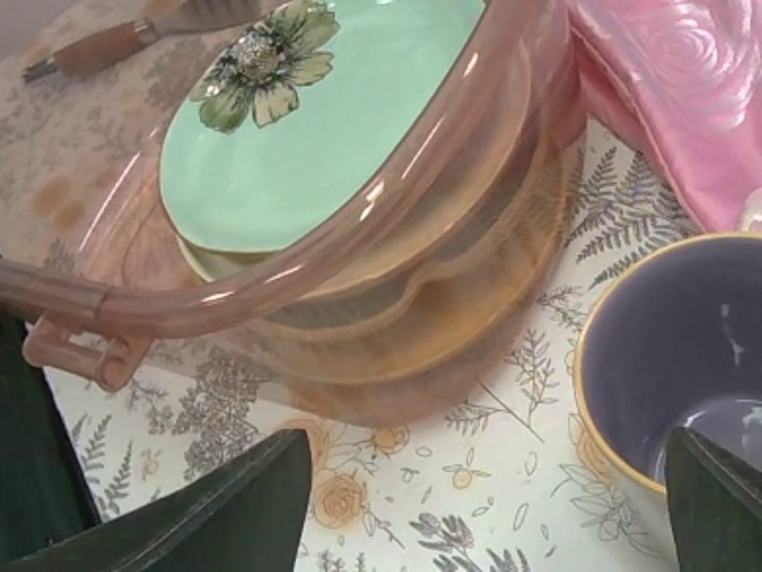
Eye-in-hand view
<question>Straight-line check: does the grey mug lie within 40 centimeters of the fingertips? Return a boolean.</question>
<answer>true</answer>
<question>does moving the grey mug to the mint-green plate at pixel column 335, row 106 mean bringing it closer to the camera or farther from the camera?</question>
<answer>farther</answer>
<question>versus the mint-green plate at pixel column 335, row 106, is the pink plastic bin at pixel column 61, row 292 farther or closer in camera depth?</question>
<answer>closer</answer>
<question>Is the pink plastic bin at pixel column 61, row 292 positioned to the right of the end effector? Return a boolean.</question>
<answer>false</answer>
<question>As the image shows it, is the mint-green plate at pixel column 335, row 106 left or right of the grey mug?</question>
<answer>left</answer>
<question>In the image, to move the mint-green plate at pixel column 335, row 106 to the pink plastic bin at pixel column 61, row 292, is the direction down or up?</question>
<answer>down</answer>
